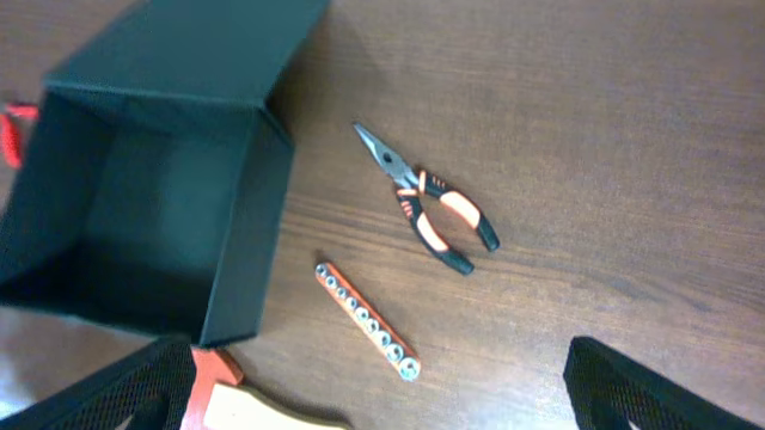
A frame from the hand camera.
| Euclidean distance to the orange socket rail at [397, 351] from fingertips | 22.9 centimeters |
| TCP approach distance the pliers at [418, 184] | 24.7 centimeters |
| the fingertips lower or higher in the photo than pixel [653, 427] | Higher |
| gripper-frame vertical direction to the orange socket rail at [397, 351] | Down |
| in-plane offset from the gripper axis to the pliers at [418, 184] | Right: 3.3 centimeters and down: 4.6 centimeters |
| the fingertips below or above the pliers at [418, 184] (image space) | Below |
